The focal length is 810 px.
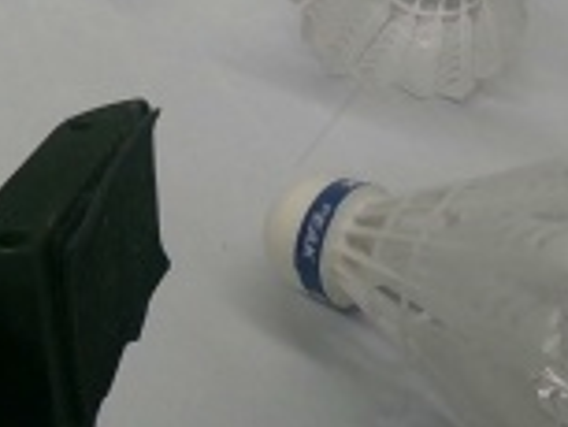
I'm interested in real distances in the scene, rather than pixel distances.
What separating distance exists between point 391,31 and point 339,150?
4.7cm

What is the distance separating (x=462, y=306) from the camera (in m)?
0.13

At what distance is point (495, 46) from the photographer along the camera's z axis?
0.22m

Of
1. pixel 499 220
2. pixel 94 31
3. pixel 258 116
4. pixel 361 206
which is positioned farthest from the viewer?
pixel 94 31

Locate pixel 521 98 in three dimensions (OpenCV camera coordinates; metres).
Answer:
(0.063, -0.031, 0.210)

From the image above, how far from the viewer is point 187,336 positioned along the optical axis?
0.18 m

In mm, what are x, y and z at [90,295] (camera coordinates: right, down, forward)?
(-18, 8, 78)

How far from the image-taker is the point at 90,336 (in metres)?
0.08

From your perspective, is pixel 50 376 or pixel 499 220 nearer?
pixel 50 376

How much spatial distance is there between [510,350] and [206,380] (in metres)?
0.07

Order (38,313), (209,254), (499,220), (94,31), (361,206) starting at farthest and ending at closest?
1. (94,31)
2. (209,254)
3. (361,206)
4. (499,220)
5. (38,313)

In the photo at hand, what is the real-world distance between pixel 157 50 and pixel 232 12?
0.085ft

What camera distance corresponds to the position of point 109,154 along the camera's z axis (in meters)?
0.09

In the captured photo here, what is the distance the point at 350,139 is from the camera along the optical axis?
208mm

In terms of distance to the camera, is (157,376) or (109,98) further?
(109,98)

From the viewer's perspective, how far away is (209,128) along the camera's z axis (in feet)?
0.71

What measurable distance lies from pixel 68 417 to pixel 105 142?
0.095ft

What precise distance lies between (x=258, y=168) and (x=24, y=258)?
13.6cm

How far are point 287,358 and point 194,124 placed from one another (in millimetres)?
74

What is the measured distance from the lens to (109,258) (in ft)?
0.27

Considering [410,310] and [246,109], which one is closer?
[410,310]

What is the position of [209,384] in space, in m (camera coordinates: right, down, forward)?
(-0.015, 0.035, 0.171)

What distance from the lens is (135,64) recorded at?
0.23 meters
